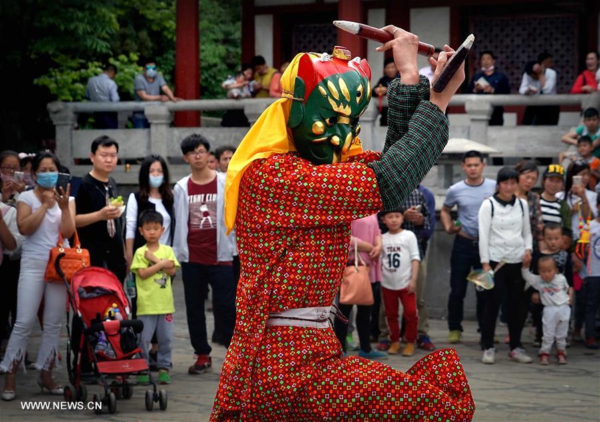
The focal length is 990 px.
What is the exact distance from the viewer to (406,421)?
344 centimetres

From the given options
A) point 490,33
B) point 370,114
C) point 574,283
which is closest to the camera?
point 574,283

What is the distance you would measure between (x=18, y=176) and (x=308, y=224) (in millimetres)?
5837

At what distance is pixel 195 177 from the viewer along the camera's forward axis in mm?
8453

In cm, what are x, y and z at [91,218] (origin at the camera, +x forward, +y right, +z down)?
(777, -164, 6)

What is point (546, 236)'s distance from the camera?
950 cm

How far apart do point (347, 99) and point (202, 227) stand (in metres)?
4.74

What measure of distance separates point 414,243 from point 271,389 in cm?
598

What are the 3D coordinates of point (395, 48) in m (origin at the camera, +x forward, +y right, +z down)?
(3.58, 0.34, -0.59)

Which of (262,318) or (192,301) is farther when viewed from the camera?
(192,301)

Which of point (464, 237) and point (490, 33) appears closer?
point (464, 237)

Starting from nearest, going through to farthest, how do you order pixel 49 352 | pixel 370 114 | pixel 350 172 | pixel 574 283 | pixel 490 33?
pixel 350 172 → pixel 49 352 → pixel 574 283 → pixel 370 114 → pixel 490 33

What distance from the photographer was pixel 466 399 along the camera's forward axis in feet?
11.6

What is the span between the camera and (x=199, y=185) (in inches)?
331

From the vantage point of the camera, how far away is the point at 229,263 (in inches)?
329

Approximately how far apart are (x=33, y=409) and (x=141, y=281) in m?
1.37

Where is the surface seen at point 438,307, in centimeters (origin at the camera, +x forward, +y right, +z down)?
(1187, 166, 115)

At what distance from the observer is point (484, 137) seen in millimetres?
13203

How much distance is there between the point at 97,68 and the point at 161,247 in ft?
40.4

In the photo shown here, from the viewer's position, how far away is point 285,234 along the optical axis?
359cm

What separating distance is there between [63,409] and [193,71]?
9.60 m

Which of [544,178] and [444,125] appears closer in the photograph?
[444,125]

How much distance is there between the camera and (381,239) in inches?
358
